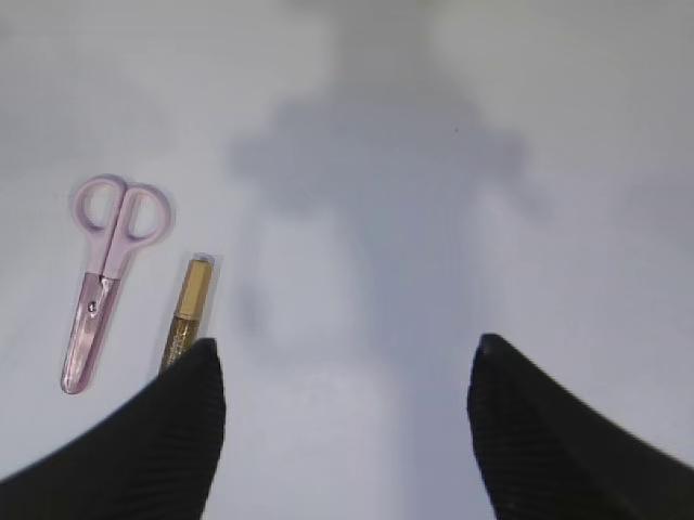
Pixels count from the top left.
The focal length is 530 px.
### Determine the axial distance between the fingertips and the pink scissors at 103,276.
16.8 cm

### Lateral offset, tool tip to the pink scissors at 103,276?
13.2 cm to the left

